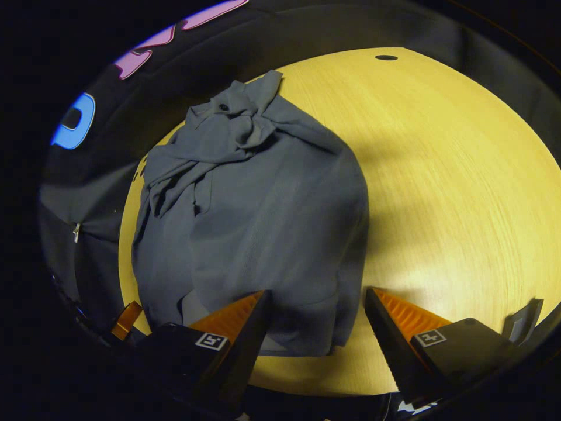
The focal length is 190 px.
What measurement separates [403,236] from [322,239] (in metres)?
0.07

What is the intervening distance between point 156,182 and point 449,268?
1.564ft

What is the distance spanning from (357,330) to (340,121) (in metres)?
0.27

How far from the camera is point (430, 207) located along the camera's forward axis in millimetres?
128

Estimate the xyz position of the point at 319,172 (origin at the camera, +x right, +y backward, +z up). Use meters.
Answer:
(0.039, -0.187, 0.045)

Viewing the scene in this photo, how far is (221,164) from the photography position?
28.1 cm

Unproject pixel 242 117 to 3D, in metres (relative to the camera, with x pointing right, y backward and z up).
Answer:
(-0.061, -0.241, 0.152)

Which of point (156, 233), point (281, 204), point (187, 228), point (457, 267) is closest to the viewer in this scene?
point (457, 267)

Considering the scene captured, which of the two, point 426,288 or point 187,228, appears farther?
point 187,228

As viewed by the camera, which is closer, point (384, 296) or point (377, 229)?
point (384, 296)

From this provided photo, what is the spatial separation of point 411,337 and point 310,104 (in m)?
0.33

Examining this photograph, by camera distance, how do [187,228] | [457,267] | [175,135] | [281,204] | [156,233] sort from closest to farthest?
[457,267]
[281,204]
[187,228]
[156,233]
[175,135]

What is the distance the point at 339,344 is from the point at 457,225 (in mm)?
163

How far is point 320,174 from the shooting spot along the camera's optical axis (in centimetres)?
18.5

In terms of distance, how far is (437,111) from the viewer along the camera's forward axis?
5.79 inches

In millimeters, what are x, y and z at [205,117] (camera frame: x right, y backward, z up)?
(-218, -429, 285)

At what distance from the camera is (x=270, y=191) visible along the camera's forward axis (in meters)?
0.21

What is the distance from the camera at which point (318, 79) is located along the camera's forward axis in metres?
0.28

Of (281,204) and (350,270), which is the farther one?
(281,204)

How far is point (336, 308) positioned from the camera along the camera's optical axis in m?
0.13

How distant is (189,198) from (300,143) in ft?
0.66

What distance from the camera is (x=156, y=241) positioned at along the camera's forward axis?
0.31m

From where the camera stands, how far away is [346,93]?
0.752 feet
